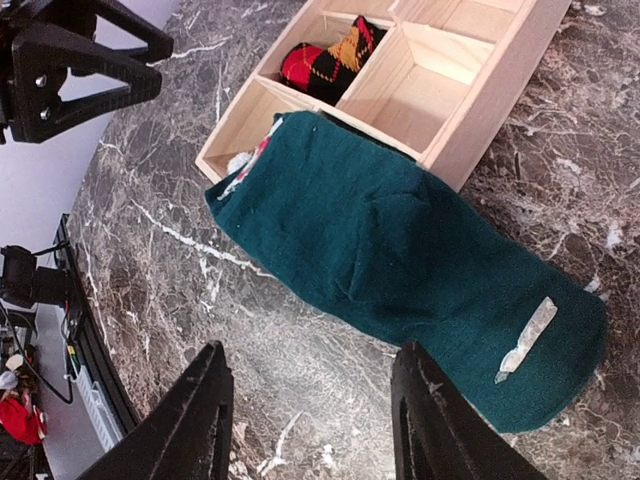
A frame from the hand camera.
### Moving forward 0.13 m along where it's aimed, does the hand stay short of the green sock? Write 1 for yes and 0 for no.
0

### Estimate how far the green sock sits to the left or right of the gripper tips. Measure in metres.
0.036 right

